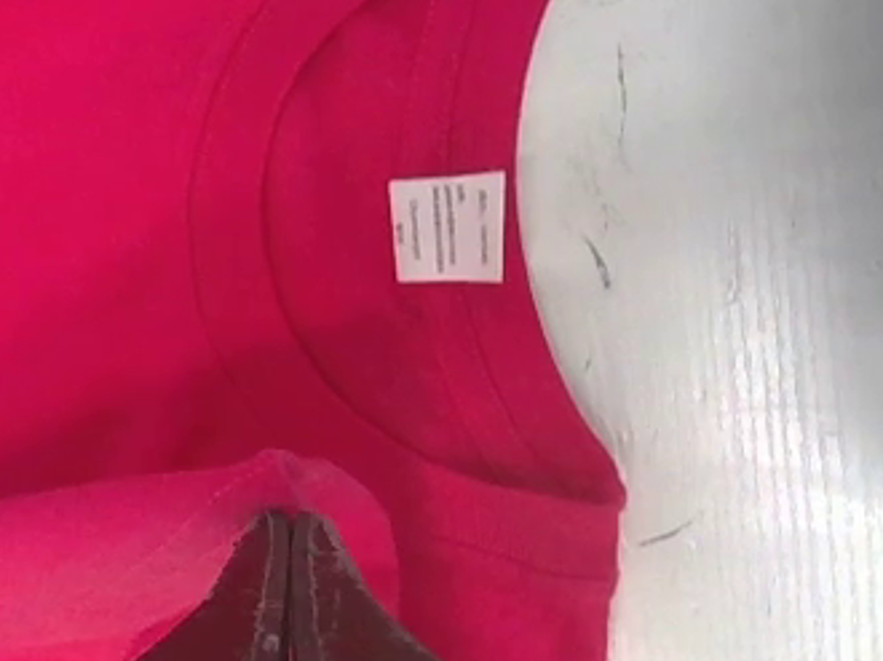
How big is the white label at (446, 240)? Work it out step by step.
True size ≈ 2.4 cm
Endpoints: (446, 177), (446, 282)
Size in pixels = 282 - 177 = 105 px
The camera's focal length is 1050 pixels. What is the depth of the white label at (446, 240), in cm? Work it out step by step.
Distance = focal length · true size / size in pixels = 1050 · 2.4 / 105 = 24.0 cm
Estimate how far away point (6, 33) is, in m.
0.288
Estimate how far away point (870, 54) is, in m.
0.223
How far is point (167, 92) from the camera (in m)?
0.275
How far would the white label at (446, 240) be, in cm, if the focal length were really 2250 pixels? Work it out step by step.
Distance = focal length · true size / size in pixels = 2250 · 2.4 / 105 = 51.4 cm
